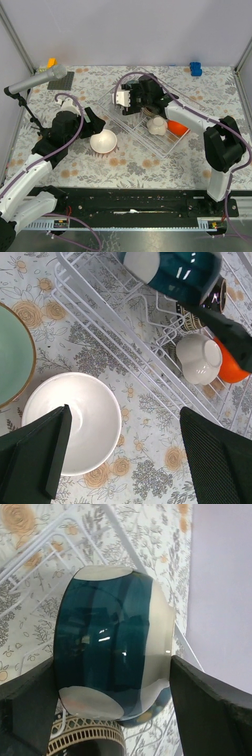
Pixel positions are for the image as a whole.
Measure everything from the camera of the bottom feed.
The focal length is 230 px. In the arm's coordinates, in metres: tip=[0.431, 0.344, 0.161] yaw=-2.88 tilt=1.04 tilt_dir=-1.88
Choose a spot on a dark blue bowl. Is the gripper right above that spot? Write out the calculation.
Dark blue bowl: at (109, 643)
Where the gripper would land: (114, 660)
Gap right in the picture: about -0.021 m
Gap up in the picture: about 0.014 m
Picture right, in the arm's axes = (cos(yaw), sin(yaw)) = (cos(-2.88), sin(-2.88)) = (-0.966, -0.259)
Picture up, in the arm's axes = (-sin(yaw), cos(yaw)) = (0.259, -0.966)
Move = gap right * picture right + gap up * picture up = -0.021 * (-0.966, -0.259) + 0.014 * (0.259, -0.966) = (0.024, -0.008) m
Target = tip + move = (0.431, 0.344) + (0.024, -0.008) = (0.455, 0.336) m
Length of the move = sqrt(0.024^2 + (-0.008)^2) = 0.025 m
Lined up (within 0.02 m)? 0.025 >= 0.02, so no
